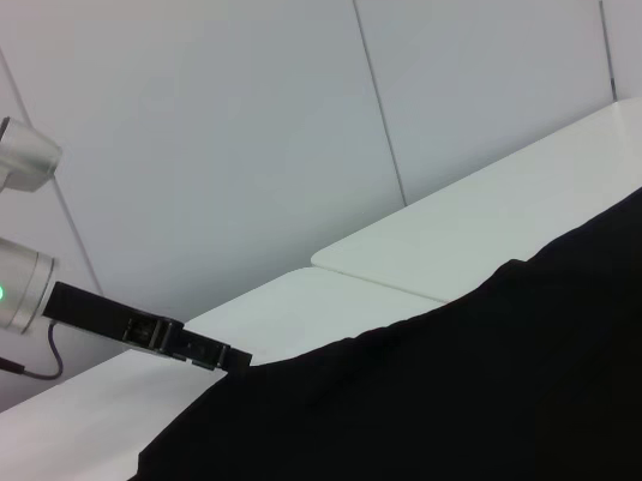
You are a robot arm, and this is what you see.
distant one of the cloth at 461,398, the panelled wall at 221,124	panelled wall
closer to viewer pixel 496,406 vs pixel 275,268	pixel 496,406
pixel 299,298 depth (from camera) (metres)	0.73
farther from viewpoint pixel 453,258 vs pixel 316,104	pixel 316,104
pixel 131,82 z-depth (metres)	0.75
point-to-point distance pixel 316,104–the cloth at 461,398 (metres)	0.47
